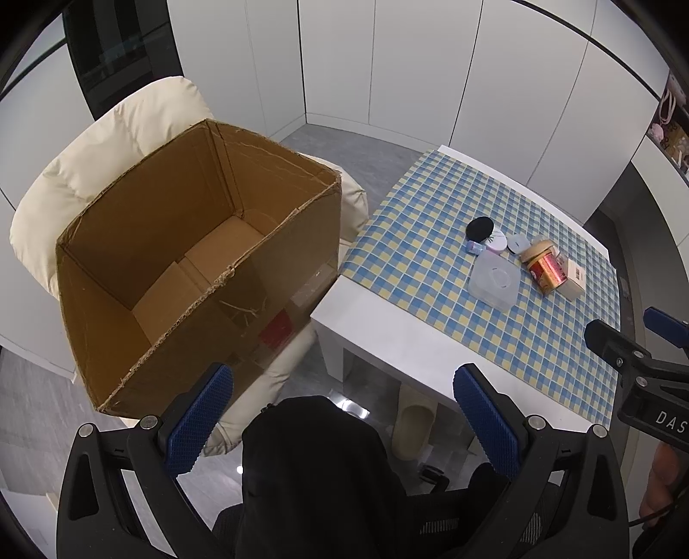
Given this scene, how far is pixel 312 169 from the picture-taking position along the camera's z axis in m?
0.24

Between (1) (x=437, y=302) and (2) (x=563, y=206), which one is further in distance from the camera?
(2) (x=563, y=206)

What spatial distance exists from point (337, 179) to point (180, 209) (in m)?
0.32

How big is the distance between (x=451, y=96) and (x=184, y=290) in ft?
4.57

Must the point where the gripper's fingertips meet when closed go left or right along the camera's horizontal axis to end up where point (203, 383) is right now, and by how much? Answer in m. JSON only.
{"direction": "left", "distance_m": 0.051}

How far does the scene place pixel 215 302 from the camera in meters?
0.18

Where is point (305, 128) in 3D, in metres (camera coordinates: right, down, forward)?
(-0.232, -1.014, 1.491)

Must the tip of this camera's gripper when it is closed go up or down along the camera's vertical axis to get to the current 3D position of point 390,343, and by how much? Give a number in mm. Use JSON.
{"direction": "down", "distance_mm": 41}

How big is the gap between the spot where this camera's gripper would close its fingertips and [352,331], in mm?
222

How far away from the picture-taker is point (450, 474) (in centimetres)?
63.5

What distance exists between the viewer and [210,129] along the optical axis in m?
0.32

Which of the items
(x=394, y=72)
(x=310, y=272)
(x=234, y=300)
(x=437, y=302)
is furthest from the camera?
(x=394, y=72)

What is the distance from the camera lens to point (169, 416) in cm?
6.6

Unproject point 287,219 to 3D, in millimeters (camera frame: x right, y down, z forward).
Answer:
(-41, -52, 199)

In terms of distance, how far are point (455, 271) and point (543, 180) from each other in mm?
1253

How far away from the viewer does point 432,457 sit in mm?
667

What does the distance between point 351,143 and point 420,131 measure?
408 mm

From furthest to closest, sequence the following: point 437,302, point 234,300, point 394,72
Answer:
point 394,72 > point 437,302 > point 234,300

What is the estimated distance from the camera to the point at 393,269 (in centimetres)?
39.3

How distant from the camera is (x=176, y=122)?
15.97 inches

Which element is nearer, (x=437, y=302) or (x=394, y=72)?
(x=437, y=302)

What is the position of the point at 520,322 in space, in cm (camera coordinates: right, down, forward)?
(28.4, 5.8, 34.9)

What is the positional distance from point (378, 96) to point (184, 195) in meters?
1.31

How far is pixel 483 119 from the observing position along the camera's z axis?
101.0 centimetres

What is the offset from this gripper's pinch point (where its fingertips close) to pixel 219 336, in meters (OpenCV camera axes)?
(-0.107, 0.010, 0.085)

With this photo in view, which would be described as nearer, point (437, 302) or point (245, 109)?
point (437, 302)

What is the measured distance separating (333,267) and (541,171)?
1.40 meters
